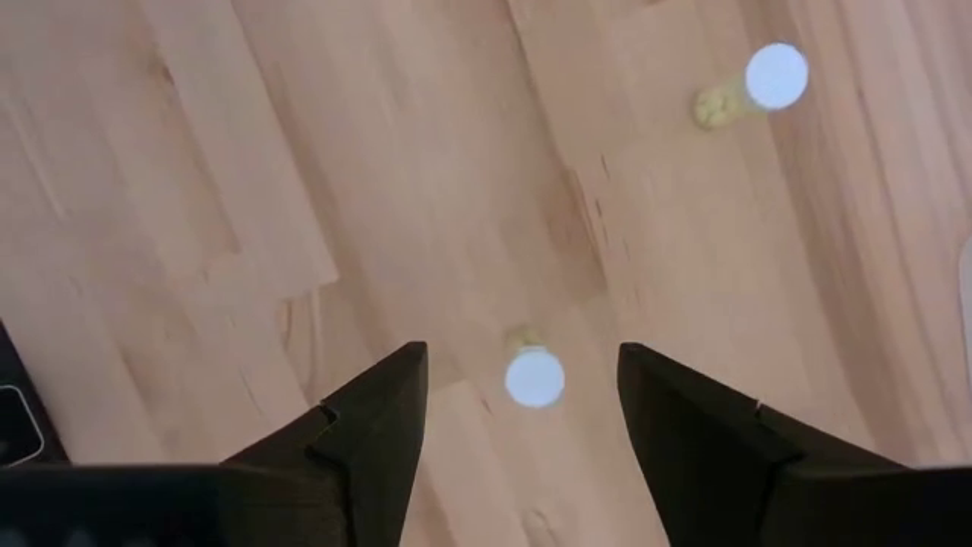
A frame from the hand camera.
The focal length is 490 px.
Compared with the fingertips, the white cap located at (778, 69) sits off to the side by 4.4 inches right.
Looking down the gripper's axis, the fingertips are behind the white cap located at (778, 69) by 4.9 inches.
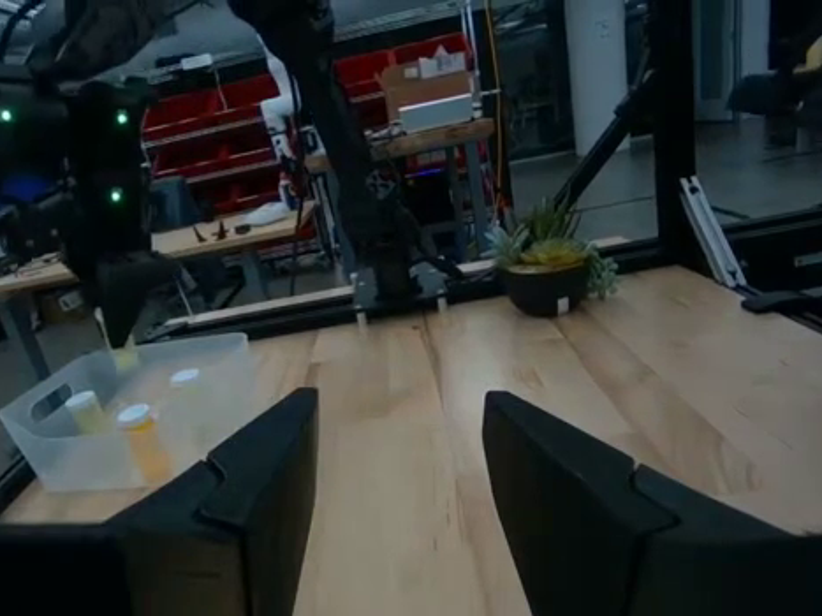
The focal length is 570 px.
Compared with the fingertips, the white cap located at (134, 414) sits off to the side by 7.7 inches left.
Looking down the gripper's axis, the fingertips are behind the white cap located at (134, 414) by 12.3 inches.
